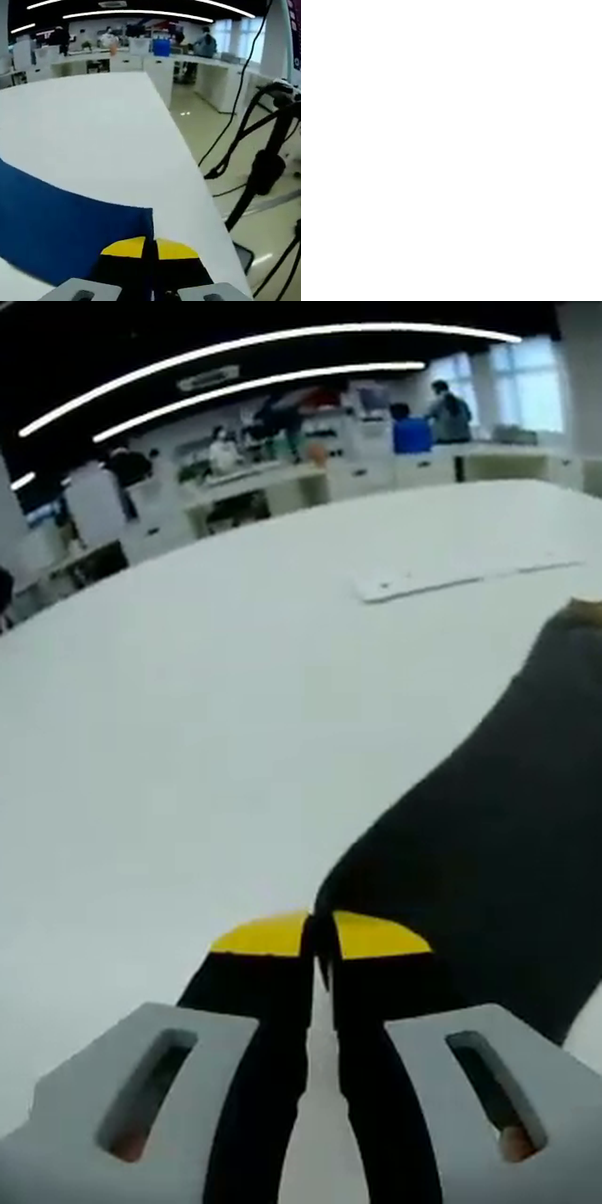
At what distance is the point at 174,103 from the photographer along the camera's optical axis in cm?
274.3

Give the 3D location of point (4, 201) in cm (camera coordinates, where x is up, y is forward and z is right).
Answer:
(-6.7, 17.2, -19.2)

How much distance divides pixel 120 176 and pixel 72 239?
0.113 metres

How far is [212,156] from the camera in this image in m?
1.669

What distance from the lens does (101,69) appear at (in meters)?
4.064

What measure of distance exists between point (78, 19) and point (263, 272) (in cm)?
635.2

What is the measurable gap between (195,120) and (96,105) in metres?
1.980

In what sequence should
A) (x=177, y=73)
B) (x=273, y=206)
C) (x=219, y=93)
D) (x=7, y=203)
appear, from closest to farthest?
1. (x=7, y=203)
2. (x=273, y=206)
3. (x=219, y=93)
4. (x=177, y=73)

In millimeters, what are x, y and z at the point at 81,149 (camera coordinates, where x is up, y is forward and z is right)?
(2, 294, -118)

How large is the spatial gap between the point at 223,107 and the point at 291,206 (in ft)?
6.039

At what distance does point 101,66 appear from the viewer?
13.230 ft

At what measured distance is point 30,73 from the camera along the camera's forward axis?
186.1 cm

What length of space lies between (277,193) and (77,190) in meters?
1.548

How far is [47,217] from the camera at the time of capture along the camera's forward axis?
6.46 inches

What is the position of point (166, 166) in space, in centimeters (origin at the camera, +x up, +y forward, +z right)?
(-2.5, 26.9, 2.4)

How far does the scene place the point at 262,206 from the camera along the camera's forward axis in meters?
1.103

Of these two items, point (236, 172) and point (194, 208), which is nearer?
point (194, 208)

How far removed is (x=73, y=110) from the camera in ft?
1.448

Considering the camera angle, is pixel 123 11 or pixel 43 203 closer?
pixel 43 203

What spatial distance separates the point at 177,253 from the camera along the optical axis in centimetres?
8.5

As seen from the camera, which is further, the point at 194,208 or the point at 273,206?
the point at 273,206

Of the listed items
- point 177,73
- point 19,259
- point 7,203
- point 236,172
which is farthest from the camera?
point 177,73

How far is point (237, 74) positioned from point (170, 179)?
267.0cm
